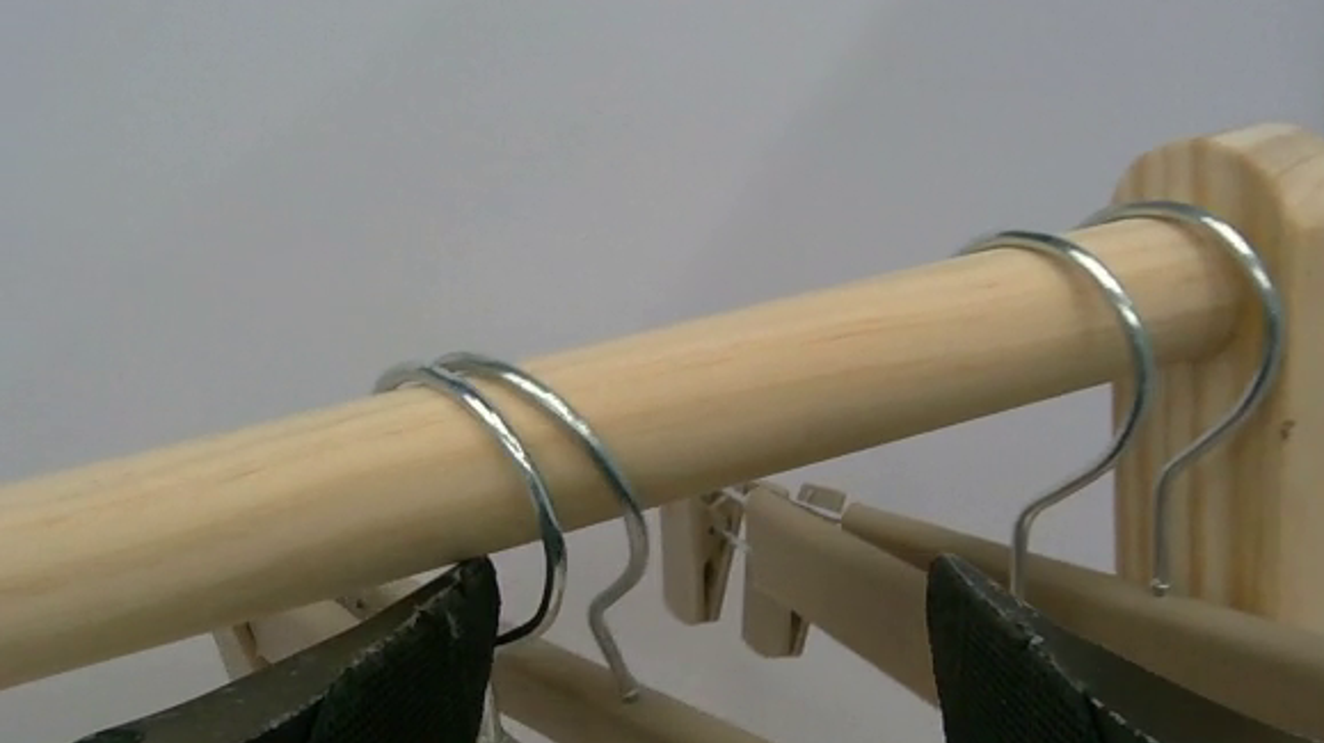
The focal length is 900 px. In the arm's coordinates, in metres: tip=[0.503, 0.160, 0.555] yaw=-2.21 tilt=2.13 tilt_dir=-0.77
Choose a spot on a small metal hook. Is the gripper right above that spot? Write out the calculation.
Small metal hook: at (1151, 209)
Spot straight below the gripper: (709, 572)
Gap right in the image ≈ 0.087 m
Gap up in the image ≈ 0.025 m
Image right, in the arm's axes = (cos(yaw), sin(yaw)) = (cos(-2.21), sin(-2.21)) = (-0.597, -0.803)
Image up, in the arm's axes = (-sin(yaw), cos(yaw)) = (0.803, -0.597)
Move = gap right * image right + gap up * image up = 0.087 * (-0.597, -0.803) + 0.025 * (0.803, -0.597) = (-0.032, -0.085) m
Target = tip + move = (0.503, 0.160) + (-0.032, -0.085) = (0.471, 0.075) m
Distance to move = sqrt((-0.032)^2 + (-0.085)^2) = 0.091 m
Lined up (within 0.02 m)? 0.091 >= 0.02, so no
